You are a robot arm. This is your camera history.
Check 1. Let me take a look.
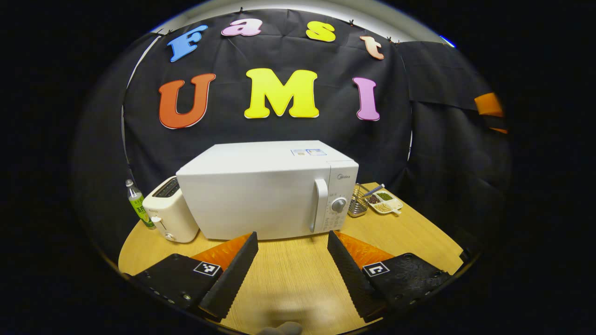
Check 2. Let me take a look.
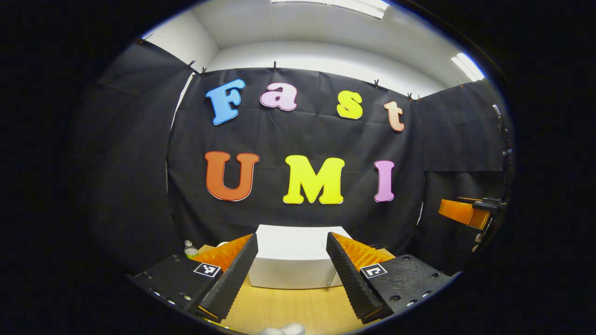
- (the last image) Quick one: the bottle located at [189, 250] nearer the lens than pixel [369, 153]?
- yes
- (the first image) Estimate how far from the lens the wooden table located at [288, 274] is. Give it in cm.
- Roughly 26.2 cm from the viewpoint.
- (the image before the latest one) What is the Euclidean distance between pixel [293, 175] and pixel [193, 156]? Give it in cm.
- It comes to 54.0 cm.
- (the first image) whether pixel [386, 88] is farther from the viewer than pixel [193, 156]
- yes
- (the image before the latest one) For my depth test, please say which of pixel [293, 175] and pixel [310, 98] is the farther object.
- Farther: pixel [310, 98]
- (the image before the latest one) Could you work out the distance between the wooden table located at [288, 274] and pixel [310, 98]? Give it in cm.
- Best guess: 76.3 cm.
